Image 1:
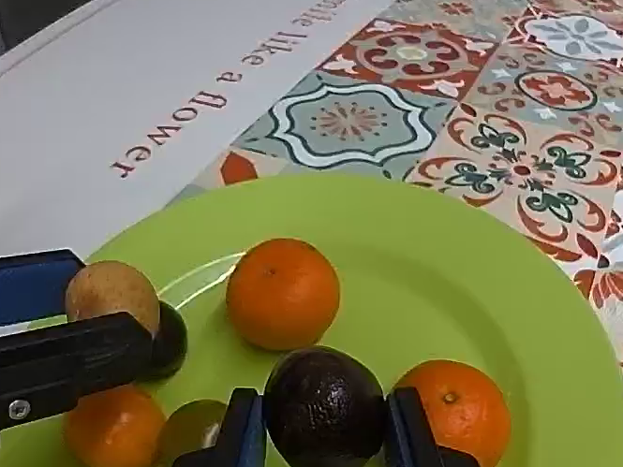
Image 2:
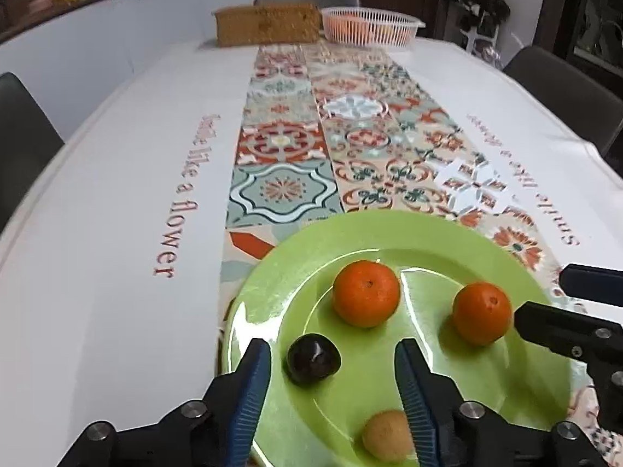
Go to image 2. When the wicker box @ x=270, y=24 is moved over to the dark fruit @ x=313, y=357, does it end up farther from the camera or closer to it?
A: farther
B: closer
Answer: B
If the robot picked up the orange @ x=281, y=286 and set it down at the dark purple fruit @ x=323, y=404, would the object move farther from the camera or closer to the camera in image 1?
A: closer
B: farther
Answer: A
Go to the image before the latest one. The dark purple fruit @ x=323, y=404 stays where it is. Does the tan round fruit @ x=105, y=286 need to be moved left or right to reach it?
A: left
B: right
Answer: B
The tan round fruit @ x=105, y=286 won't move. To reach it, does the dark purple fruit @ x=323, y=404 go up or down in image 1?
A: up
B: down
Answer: A
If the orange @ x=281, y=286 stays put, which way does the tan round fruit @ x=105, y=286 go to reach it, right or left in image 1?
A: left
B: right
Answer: B
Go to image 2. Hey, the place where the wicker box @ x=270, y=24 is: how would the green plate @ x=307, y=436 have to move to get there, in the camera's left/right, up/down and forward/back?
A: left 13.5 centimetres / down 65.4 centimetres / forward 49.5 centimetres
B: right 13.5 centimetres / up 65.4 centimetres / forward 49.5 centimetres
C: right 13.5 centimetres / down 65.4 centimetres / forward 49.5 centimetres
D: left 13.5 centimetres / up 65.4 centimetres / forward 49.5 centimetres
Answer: D
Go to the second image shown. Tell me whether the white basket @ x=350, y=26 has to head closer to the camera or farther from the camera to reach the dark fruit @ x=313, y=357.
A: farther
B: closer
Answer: B
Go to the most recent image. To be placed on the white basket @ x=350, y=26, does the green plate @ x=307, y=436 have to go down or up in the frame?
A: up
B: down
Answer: A
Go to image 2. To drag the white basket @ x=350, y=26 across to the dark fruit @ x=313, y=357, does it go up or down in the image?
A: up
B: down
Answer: B
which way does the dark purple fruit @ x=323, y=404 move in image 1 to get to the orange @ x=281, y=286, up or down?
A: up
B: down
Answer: A
